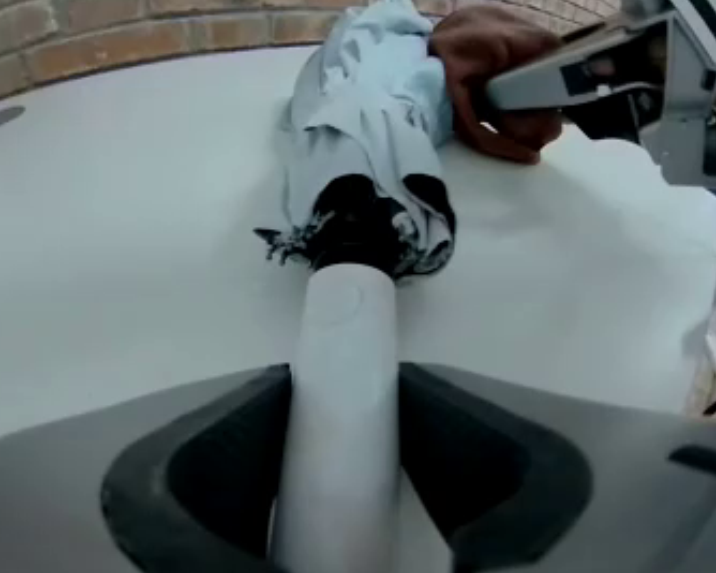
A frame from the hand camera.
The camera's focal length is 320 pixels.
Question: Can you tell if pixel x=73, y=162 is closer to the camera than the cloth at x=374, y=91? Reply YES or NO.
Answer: NO

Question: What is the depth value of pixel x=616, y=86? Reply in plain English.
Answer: The distance from the camera to pixel x=616, y=86 is 14 cm.

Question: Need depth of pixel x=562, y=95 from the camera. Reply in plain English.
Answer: The camera sees pixel x=562, y=95 at a depth of 15 cm.

